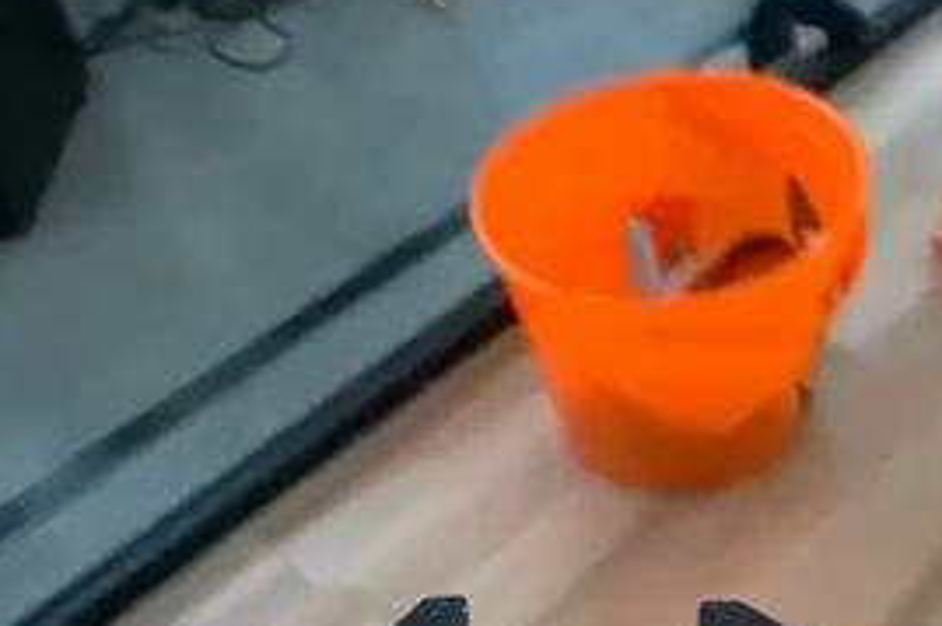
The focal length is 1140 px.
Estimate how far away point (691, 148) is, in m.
0.482
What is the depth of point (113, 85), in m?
2.673
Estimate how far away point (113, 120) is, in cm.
256.0
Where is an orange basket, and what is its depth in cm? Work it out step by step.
Position in the image: (688, 155)
Edges: (624, 84), (783, 446)
Span in the image = √((783 - 624)² + (446 - 84)²) = 395 px
Real span ≈ 16.4 cm
Distance = focal length · real span / span in the image = 1140 · 16.4 / 395 = 47.3 cm
